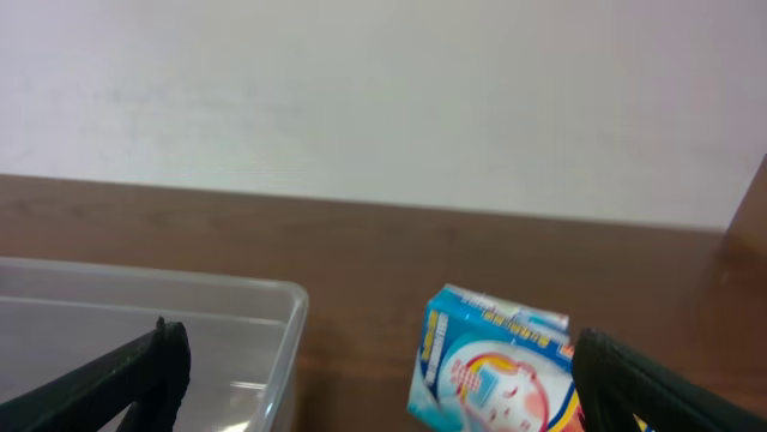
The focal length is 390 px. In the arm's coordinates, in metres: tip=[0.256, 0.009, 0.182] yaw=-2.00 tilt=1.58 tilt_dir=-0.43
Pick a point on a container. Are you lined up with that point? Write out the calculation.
Container: pixel (78, 307)
Spot straight below the gripper: below the picture
Gap right in the picture ≈ -0.219 m
Gap up in the picture ≈ 0.155 m
Picture right, in the arm's axes = (cos(yaw), sin(yaw)) = (cos(-2.00), sin(-2.00)) = (-0.416, -0.909)
Picture up, in the arm's axes = (-sin(yaw), cos(yaw)) = (0.909, -0.416)
Move = gap right × picture right + gap up × picture up = -0.219 × (-0.416, -0.909) + 0.155 × (0.909, -0.416) = (0.232, 0.135) m
Goal = tip + move = (0.256, 0.009) + (0.232, 0.135) = (0.488, 0.144) m
Length of the move = √(0.232² + 0.135²) = 0.268 m
Lined up (within 0.02 m)? 0.268 ≥ 0.02, so no
